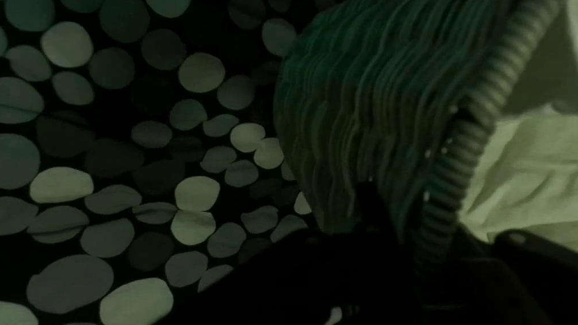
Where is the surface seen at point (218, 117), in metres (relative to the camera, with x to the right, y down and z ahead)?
(-0.080, -0.052, 0.482)

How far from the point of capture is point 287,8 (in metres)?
0.467

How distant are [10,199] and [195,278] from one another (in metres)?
0.233

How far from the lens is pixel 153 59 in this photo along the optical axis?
0.430 m

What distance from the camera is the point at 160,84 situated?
442mm

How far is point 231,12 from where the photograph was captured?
444 mm

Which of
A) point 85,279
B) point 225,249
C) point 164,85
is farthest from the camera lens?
point 225,249

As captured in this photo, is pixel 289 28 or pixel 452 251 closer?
pixel 452 251

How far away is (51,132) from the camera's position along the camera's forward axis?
1.376ft

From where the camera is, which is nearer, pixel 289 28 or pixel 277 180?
pixel 289 28

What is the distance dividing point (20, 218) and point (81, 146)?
98 millimetres

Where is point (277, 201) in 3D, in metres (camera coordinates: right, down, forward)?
(-0.016, 0.053, 0.564)

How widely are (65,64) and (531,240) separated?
0.418m

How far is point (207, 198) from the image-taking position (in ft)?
1.707

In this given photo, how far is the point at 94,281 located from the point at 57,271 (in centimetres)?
4.1

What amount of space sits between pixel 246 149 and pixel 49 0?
244mm

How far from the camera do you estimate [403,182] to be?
0.130m

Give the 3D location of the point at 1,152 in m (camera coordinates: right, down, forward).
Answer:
(-0.273, -0.009, 0.411)

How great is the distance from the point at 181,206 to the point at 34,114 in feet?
0.593

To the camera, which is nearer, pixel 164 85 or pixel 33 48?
pixel 33 48

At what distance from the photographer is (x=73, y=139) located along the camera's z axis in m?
0.428

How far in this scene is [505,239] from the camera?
117 mm

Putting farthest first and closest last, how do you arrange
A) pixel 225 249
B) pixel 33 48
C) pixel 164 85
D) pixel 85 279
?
pixel 225 249 → pixel 85 279 → pixel 164 85 → pixel 33 48
